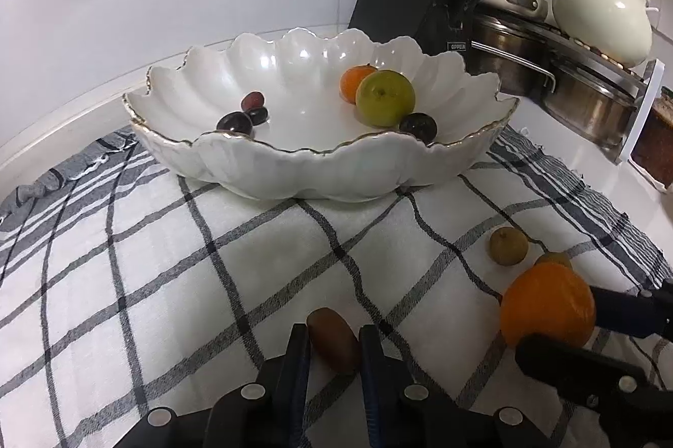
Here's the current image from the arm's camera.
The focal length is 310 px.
depth of the checked cloth - 14.7 cm
true distance the checked cloth located at column 185, row 290 to the small brown oval fruit located at column 334, row 340 - 8.3 cm
max dimension of the small brown oval fruit - 3.2 cm
true width of the small brown oval fruit - 1.8 cm
